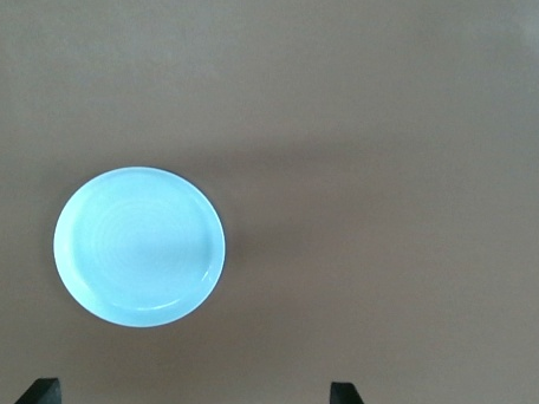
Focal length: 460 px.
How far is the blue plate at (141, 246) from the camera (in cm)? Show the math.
Real size: about 18.5 cm
Edge pixels: (53, 247), (225, 247)
Size in pixels = 225 - 53 = 172 px
Distance = focal length * real size / size in pixels = 460 * 18.5 / 172 = 49.5 cm
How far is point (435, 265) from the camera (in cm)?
56.4
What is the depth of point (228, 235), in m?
0.52
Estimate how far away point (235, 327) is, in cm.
55.7
